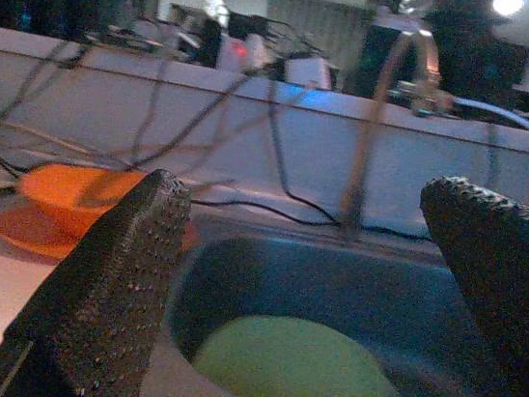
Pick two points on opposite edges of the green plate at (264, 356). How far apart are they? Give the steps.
True span ≈ 21.5 cm
Endpoints: (196, 356), (374, 356)
Span in the image = 374 - 196 = 178 px
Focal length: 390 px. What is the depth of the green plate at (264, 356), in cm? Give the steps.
Depth = focal length × true span / span in the image = 390 × 21.5 / 178 = 47.1 cm
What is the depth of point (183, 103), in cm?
64.6
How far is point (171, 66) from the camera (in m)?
0.629
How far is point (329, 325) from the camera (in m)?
0.623
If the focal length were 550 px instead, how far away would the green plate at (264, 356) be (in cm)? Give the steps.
Depth = focal length × true span / span in the image = 550 × 21.5 / 178 = 66.4 cm
